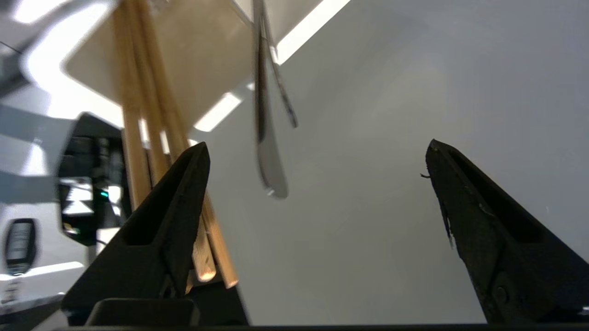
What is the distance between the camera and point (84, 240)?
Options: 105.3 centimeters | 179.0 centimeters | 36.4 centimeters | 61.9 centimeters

61.9 centimeters

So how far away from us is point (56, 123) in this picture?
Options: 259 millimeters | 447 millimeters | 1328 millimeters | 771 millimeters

447 millimeters

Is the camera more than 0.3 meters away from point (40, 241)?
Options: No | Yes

Yes

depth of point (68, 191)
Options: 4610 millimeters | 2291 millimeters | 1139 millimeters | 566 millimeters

566 millimeters

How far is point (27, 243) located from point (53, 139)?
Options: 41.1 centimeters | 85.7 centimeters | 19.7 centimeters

19.7 centimeters

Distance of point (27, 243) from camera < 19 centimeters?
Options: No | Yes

No

